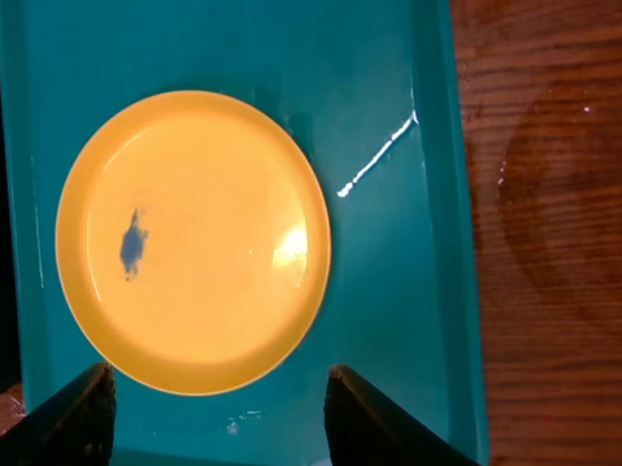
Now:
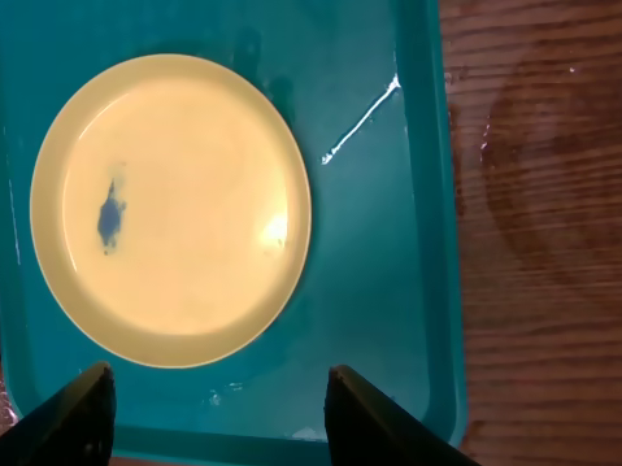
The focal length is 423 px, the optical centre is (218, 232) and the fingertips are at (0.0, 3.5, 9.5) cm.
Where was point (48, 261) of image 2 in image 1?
[71, 286]
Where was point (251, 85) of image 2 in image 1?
[270, 119]
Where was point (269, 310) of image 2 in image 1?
[289, 340]
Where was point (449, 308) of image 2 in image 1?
[468, 335]
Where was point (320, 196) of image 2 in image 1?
[339, 227]
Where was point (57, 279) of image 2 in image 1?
[79, 305]
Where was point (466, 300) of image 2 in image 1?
[486, 333]
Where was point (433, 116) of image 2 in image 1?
[450, 151]
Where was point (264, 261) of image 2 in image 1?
[284, 291]
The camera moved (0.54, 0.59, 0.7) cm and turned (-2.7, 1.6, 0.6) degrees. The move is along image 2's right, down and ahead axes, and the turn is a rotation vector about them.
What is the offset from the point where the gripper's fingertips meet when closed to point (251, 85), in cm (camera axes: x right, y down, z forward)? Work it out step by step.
In image 1: (270, 119)
Lens distortion: small, but there's too little parallax to triangulate reliably
Depth by eye ≈ 23.5 cm
Right of the camera = (x - centre x) × depth / focal length = (251 - 218) × 23.5 / 423 = 1.8 cm
Down from the camera = (y - centre y) × depth / focal length = (85 - 232) × 23.5 / 423 = -8.2 cm
Offset = (right, down, depth) - fingertips = (1.8, -8.2, 23.5) - (0.0, 3.5, 9.5) = (1.8, -11.7, 14.0) cm
Between the fingers? no
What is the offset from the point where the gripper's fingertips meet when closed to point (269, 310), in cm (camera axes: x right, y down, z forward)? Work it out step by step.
In image 1: (289, 340)
Lens distortion: small
With the camera's turn undone = (289, 340) rotated by (2.7, -1.6, -0.6) degrees = (277, 318)
Shift in x = 277 - 269 = 8 px, too small to triangulate
Depth by eye ≈ 24.5 cm
Right of the camera = (x - centre x) × depth / focal length = (269 - 218) × 24.5 / 423 = 3.0 cm
Down from the camera = (y - centre y) × depth / focal length = (310 - 232) × 24.5 / 423 = 4.5 cm
Offset = (right, down, depth) - fingertips = (3.0, 4.5, 24.5) - (0.0, 3.5, 9.5) = (3.0, 1.0, 15.0) cm
Between the fingers? no
